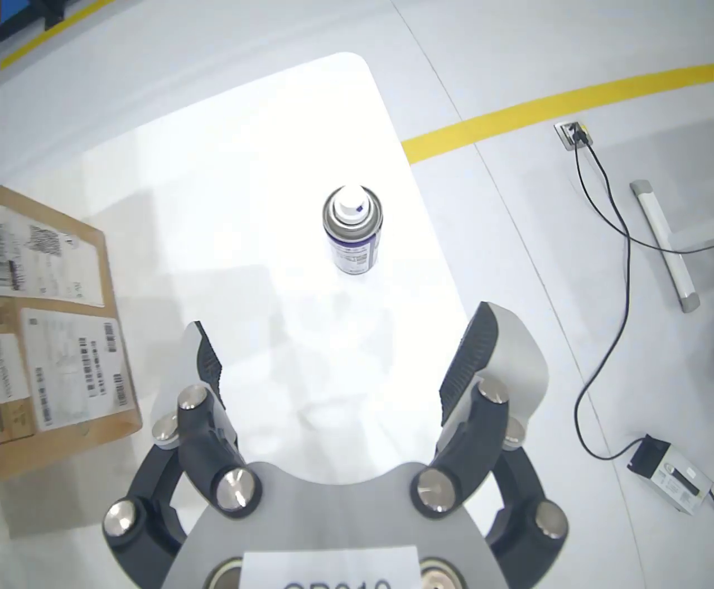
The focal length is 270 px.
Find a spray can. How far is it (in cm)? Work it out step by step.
Position in the image: (352, 228)
Endpoints: (324, 230), (381, 230)
Size in pixels = 381 - 324 = 57 px
Real size ≈ 4.0 cm
Distance = focal length × real size / size in pixels = 270 × 4.0 / 57 = 18.9 cm
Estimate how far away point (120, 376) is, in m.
0.28
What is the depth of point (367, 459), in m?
0.26
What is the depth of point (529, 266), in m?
0.85
